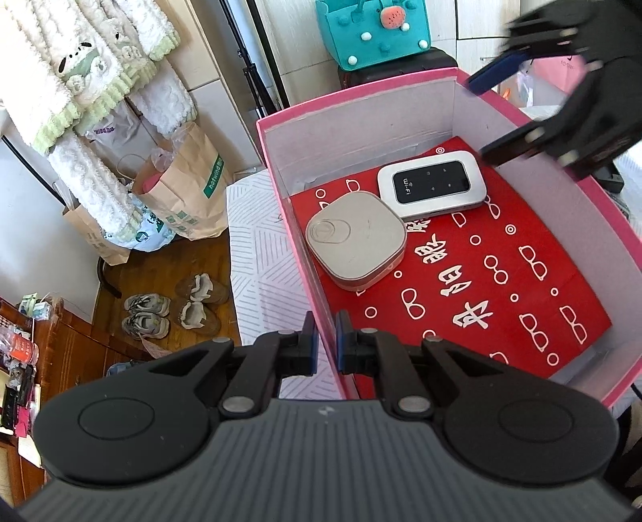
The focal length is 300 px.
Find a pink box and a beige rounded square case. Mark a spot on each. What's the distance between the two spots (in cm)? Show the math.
Pink box: at (361, 98), depth ≈ 25.1 cm
Beige rounded square case: at (355, 238), depth ≈ 24.1 cm
Gap in the image plane ≈ 13.0 cm
Depth gap = 25.1 - 24.1 = 1.0 cm
Distance = √(gap in the image plane² + depth gap²) = √(13.0² + 1.0²) = 13.0 cm
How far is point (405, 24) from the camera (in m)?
0.644
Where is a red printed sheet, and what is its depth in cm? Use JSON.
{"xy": [501, 281], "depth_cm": 21.1}
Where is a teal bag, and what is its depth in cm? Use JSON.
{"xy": [372, 29], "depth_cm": 64.5}
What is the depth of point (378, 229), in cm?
24.2
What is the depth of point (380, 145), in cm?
29.3
